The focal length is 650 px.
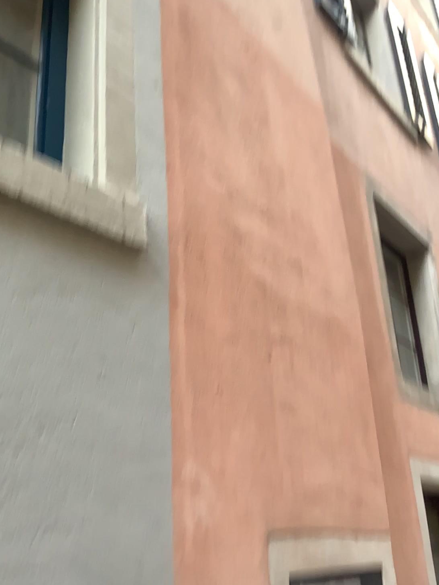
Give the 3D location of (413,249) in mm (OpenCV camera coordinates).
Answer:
(1421, -317, 4784)

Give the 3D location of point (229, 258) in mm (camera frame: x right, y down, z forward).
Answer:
(35, -119, 2253)

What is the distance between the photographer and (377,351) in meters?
3.33

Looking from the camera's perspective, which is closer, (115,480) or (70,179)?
(115,480)

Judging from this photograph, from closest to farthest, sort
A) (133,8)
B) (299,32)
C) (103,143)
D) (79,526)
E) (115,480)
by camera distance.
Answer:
(79,526)
(115,480)
(103,143)
(133,8)
(299,32)

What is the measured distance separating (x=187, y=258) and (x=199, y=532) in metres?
0.82

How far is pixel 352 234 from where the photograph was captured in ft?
12.0

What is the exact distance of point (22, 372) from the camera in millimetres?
1460

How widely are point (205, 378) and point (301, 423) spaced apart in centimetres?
57

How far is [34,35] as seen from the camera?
2.10 metres

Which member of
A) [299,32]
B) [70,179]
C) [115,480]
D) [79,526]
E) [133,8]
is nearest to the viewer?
[79,526]

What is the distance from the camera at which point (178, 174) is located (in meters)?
2.15

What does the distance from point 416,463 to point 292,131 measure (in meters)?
2.05

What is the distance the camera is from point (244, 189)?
2498 millimetres

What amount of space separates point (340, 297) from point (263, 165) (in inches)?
28.8

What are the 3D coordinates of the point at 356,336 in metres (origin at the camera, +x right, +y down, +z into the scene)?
(0.64, 0.21, 3.04)

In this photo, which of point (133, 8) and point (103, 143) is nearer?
point (103, 143)

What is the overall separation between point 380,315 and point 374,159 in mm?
1463

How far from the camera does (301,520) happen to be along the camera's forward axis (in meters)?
2.18

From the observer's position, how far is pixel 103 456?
5.17 feet

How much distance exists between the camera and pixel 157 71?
2.23 metres

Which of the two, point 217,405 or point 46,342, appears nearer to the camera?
point 46,342

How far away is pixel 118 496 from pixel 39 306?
0.50m
